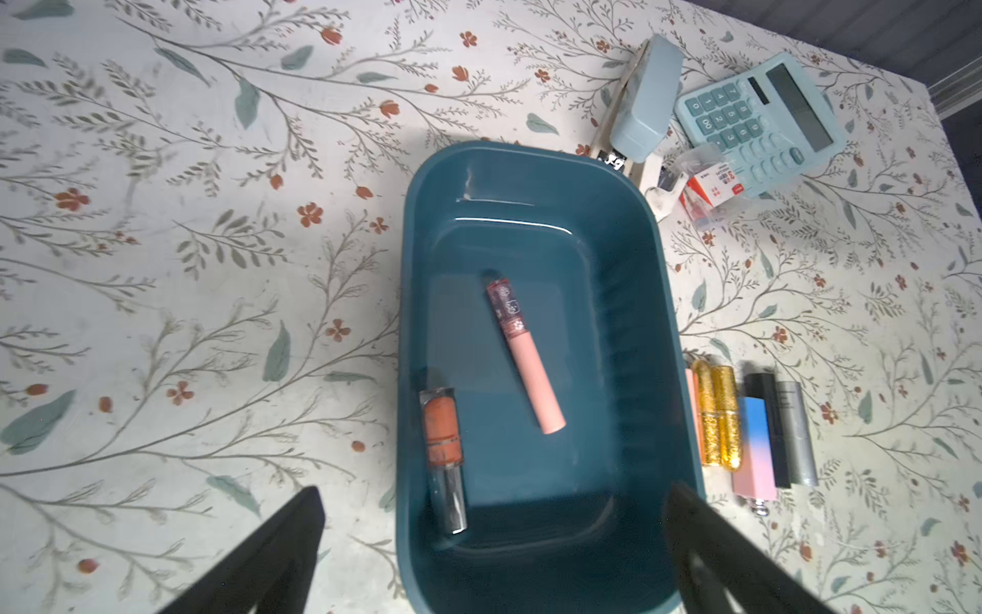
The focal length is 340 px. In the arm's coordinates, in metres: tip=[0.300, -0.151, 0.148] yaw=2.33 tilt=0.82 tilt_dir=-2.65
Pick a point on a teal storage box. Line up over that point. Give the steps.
Teal storage box: at (585, 319)
Where the gripper would land: (438, 462)
Gap right in the picture ≈ 0.112 m
Gap up in the picture ≈ 0.092 m
Picture right, in the arm's axes = (cos(yaw), sin(yaw)) = (cos(2.33), sin(2.33)) = (-0.688, 0.725)
Picture up, in the arm's axes = (-sin(yaw), cos(yaw)) = (-0.725, -0.688)
Move = gap right × picture right + gap up × picture up = 0.112 × (-0.688, 0.725) + 0.092 × (-0.725, -0.688) = (-0.144, 0.018) m
Goal = tip + move = (0.300, -0.151) + (-0.144, 0.018) = (0.156, -0.133) m
Length of the move = √((-0.144)² + 0.018²) = 0.145 m
Lined up before moving (within 0.02 m)? 0.145 ≥ 0.02, so no
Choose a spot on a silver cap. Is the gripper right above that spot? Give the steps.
Silver cap: at (443, 447)
Where the gripper would land: (438, 462)
Gap right in the picture ≈ 0.003 m
Gap up in the picture ≈ 0.008 m
Picture right, in the arm's axes = (cos(yaw), sin(yaw)) = (cos(2.33), sin(2.33)) = (-0.688, 0.725)
Picture up, in the arm's axes = (-sin(yaw), cos(yaw)) = (-0.725, -0.688)
Move = gap right × picture right + gap up × picture up = 0.003 × (-0.688, 0.725) + 0.008 × (-0.725, -0.688) = (-0.008, -0.003) m
Goal = tip + move = (0.300, -0.151) + (-0.008, -0.003) = (0.292, -0.154) m
Length of the move = √((-0.008)² + (-0.003)²) = 0.009 m
Lined up (within 0.02 m)? 0.009 < 0.02, so yes
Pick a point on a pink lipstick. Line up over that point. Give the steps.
Pink lipstick: at (525, 355)
Where the gripper would land: (438, 462)
Gap right in the picture ≈ 0.056 m
Gap up in the picture ≈ 0.061 m
Picture right, in the arm's axes = (cos(yaw), sin(yaw)) = (cos(2.33), sin(2.33)) = (-0.688, 0.725)
Picture up, in the arm's axes = (-sin(yaw), cos(yaw)) = (-0.725, -0.688)
Move = gap right × picture right + gap up × picture up = 0.056 × (-0.688, 0.725) + 0.061 × (-0.725, -0.688) = (-0.083, -0.001) m
Goal = tip + move = (0.300, -0.151) + (-0.083, -0.001) = (0.217, -0.152) m
Length of the move = √((-0.083)² + (-0.001)²) = 0.083 m
Lined up before moving (within 0.02 m)? 0.083 ≥ 0.02, so no
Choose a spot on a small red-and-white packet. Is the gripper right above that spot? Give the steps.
Small red-and-white packet: at (712, 186)
Where the gripper would land: (438, 462)
Gap right in the picture ≈ 0.238 m
Gap up in the picture ≈ 0.211 m
Picture right, in the arm's axes = (cos(yaw), sin(yaw)) = (cos(2.33), sin(2.33)) = (-0.688, 0.725)
Picture up, in the arm's axes = (-sin(yaw), cos(yaw)) = (-0.725, -0.688)
Move = gap right × picture right + gap up × picture up = 0.238 × (-0.688, 0.725) + 0.211 × (-0.725, -0.688) = (-0.317, 0.027) m
Goal = tip + move = (0.300, -0.151) + (-0.317, 0.027) = (-0.017, -0.124) m
Length of the move = √((-0.317)² + 0.027²) = 0.318 m
Lined up (within 0.02 m)? 0.318 ≥ 0.02, so no
